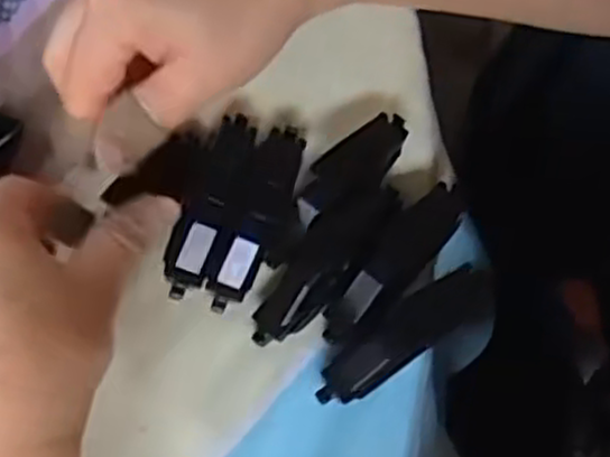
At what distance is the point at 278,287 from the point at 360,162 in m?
0.063

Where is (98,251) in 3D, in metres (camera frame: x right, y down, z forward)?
(-0.074, 0.009, 0.318)

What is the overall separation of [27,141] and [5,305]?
0.446ft

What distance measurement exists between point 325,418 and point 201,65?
0.142m

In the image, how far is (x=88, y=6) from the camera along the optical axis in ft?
1.076

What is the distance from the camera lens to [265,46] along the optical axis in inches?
13.33

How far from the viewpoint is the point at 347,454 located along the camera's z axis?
0.318m

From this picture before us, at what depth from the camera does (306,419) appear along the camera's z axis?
31.8 centimetres

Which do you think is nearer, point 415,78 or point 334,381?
point 334,381

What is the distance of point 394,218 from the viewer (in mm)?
335

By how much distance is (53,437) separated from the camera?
0.263 metres

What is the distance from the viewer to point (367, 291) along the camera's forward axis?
328mm

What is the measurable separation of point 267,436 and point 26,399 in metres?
0.091

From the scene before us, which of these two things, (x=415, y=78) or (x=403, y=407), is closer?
(x=403, y=407)

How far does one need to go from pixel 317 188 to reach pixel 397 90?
64mm

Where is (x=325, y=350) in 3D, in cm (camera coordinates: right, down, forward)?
(0.8, 4.8, 33.2)

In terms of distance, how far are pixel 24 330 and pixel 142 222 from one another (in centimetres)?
7.2

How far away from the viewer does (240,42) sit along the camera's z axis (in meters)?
0.333

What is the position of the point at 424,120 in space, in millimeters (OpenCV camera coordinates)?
(53, -48, 374)

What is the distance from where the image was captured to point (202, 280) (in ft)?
1.132

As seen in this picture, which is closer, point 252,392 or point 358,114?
point 252,392
